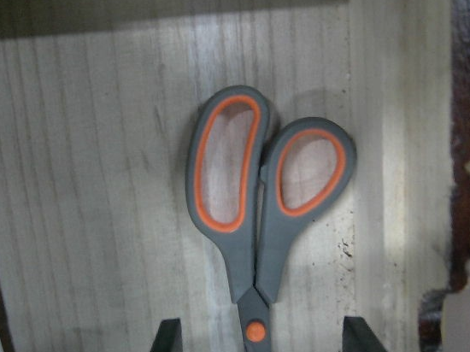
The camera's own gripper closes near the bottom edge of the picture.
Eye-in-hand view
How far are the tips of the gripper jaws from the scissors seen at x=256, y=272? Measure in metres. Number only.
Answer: 0.043
